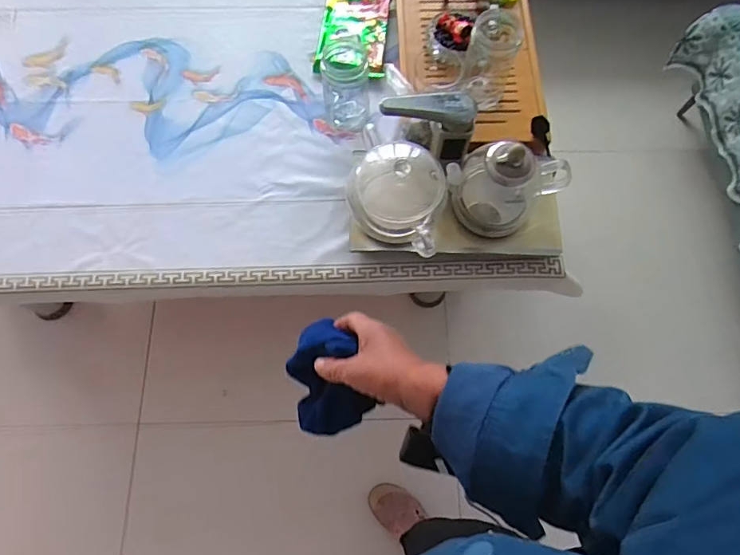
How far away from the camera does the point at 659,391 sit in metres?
1.535

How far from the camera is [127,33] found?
1.046 m

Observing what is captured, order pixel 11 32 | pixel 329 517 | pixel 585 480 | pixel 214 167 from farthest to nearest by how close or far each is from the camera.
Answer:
pixel 329 517, pixel 11 32, pixel 214 167, pixel 585 480

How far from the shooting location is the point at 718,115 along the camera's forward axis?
1.283m

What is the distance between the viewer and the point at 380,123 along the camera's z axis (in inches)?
38.37

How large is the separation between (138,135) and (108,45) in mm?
239

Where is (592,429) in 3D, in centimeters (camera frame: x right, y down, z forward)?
(16.0, 10.9, 35.1)

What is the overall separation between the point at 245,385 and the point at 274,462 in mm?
216

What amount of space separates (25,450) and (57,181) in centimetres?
81.8

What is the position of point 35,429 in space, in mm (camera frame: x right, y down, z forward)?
(-888, 403, 1322)

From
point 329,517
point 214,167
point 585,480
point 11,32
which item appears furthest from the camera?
point 329,517

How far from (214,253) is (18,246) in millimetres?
365

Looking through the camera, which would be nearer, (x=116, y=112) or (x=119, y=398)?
(x=116, y=112)

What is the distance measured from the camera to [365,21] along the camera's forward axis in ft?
3.398

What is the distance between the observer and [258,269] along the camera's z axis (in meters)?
0.875

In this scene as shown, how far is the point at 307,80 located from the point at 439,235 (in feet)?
1.417

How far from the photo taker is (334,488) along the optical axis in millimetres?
1283

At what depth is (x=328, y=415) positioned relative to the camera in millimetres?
498

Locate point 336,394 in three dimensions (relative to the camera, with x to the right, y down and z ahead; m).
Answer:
(-0.034, 0.117, 0.494)

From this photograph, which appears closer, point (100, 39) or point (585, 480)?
point (585, 480)

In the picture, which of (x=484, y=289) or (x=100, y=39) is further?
(x=484, y=289)

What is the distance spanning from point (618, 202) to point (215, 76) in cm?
127.1

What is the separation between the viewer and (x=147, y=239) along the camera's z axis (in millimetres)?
895
